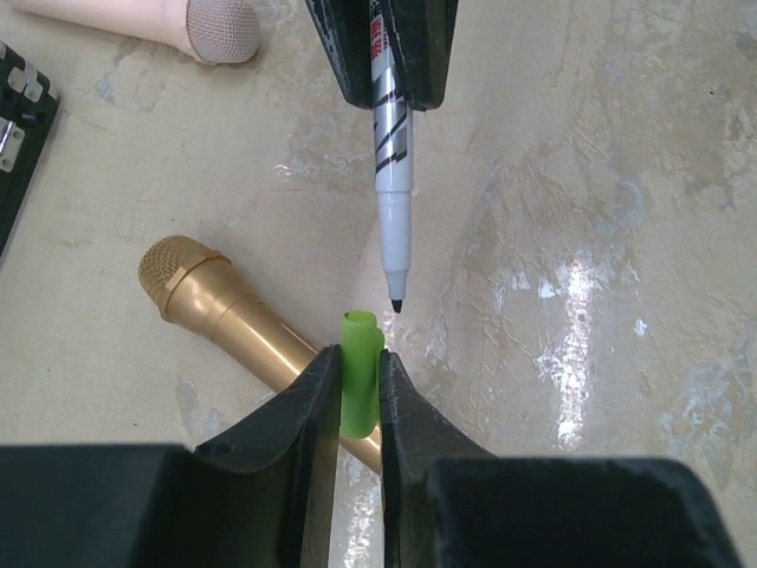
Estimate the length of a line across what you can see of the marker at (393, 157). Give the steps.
Physical span ≈ 6.7 cm
Endpoints: (390, 47), (399, 312)
Span in pixels = sqrt((399 - 390)^2 + (312 - 47)^2) = 265 px
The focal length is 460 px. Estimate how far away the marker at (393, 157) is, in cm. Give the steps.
Depth = focal length * physical span / span in pixels = 460 * 6.7 / 265 = 11.6 cm
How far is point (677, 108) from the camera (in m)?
0.28
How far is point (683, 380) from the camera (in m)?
0.24
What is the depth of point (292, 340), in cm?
25.0
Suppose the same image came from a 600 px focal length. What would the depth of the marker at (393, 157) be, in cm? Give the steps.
Depth = focal length * physical span / span in pixels = 600 * 6.7 / 265 = 15.2 cm
